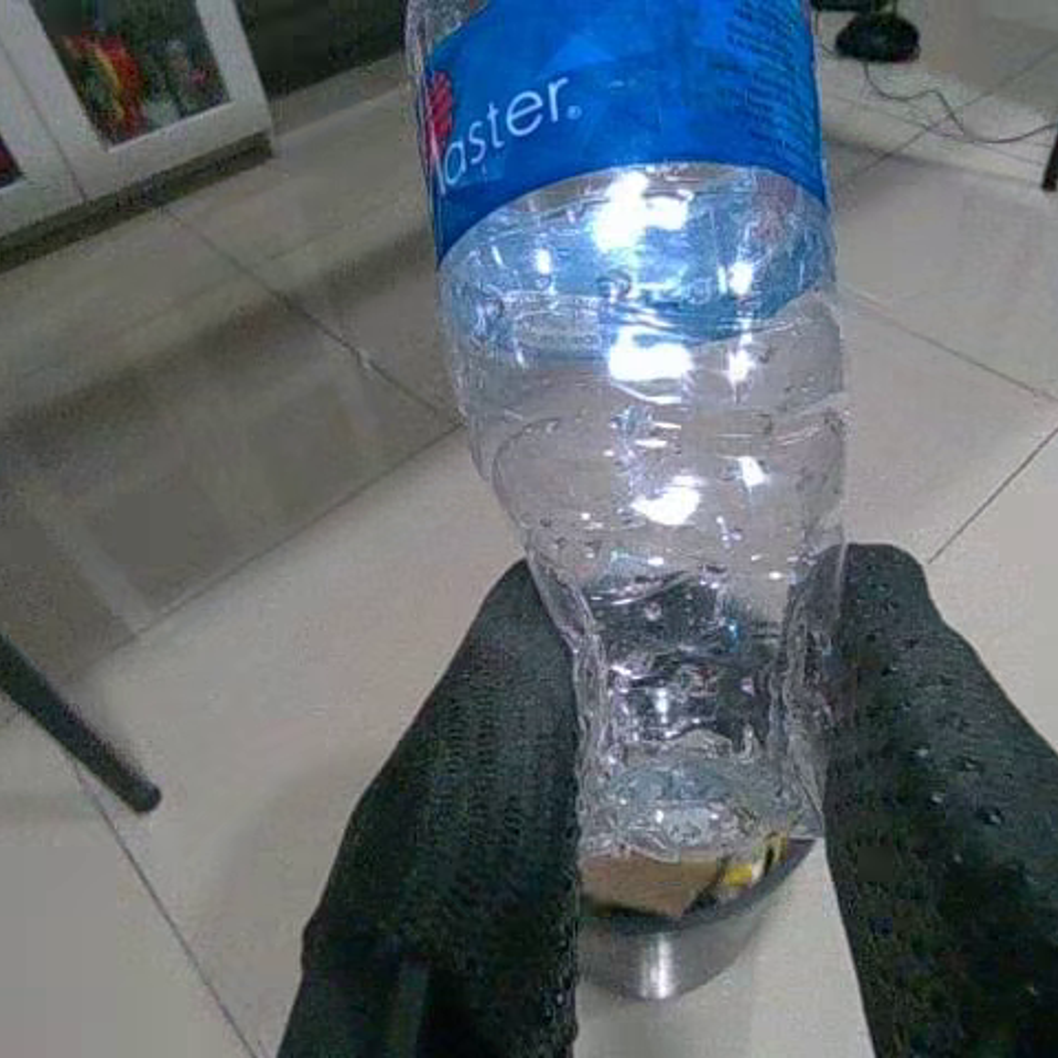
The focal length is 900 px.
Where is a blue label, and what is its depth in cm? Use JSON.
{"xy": [545, 93], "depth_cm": 7.9}
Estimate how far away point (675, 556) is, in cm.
8.5
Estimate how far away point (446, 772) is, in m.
0.064
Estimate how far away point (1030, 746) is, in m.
0.063
